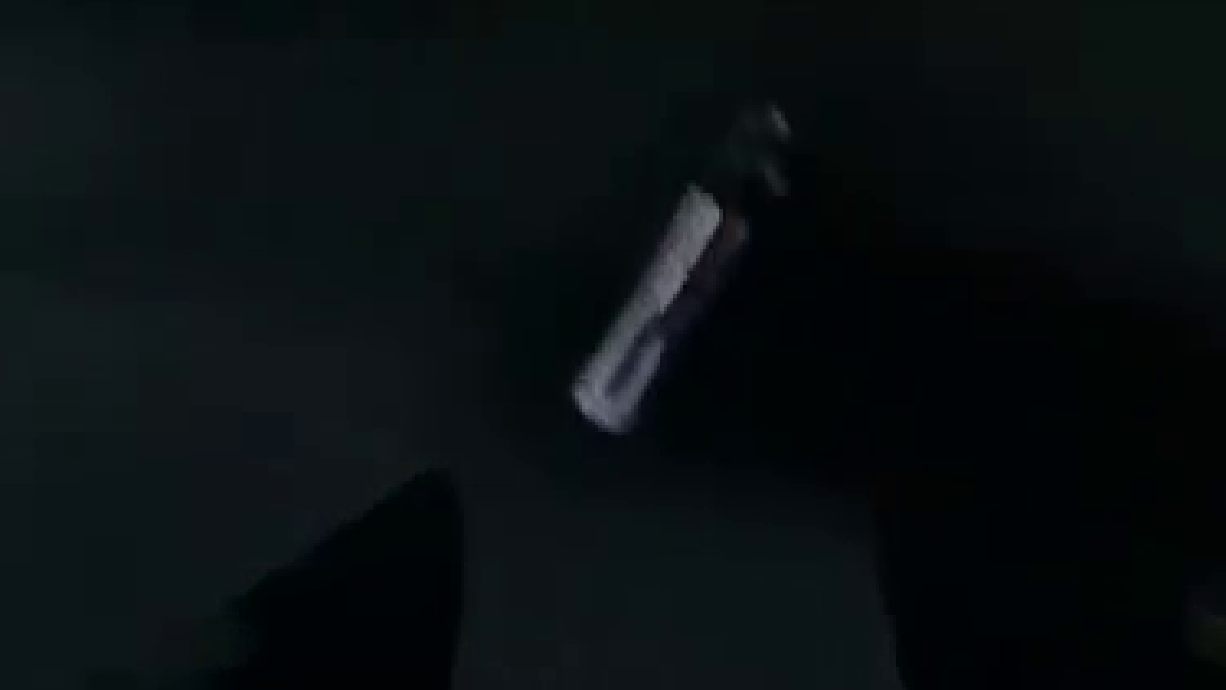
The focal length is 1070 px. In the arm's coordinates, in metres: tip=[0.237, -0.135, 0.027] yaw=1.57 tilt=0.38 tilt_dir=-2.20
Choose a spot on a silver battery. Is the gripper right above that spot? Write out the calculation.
Silver battery: pixel (671, 315)
Going straight down, the gripper lands at: (725, 423)
Offset right in the image ≈ -0.008 m
Offset up in the image ≈ 0.014 m
Image right, in the arm's axes = (cos(yaw), sin(yaw)) = (cos(1.57), sin(1.57)) = (0.001, 1.000)
Image up, in the arm's axes = (-sin(yaw), cos(yaw)) = (-1.000, 0.001)
Move = offset right · image right + offset up · image up = -0.008 · (0.001, 1.000) + 0.014 · (-1.000, 0.001) = (-0.014, -0.008) m
Target = tip + move = (0.237, -0.135) + (-0.014, -0.008) = (0.223, -0.143) m
Length of the move = √((-0.014)² + (-0.008)²) = 0.016 m
Lined up (within 0.02 m)? 0.016 < 0.02, so yes
